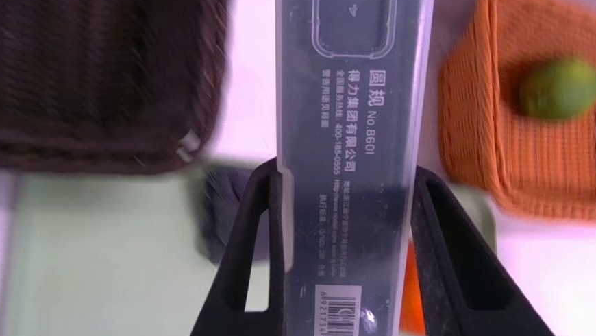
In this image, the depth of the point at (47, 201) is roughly 273 mm.
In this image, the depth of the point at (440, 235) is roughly 115 mm.
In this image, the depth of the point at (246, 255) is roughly 112 mm.
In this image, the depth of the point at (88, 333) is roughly 268 mm.
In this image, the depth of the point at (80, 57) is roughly 291 mm.
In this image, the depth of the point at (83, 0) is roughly 298 mm.
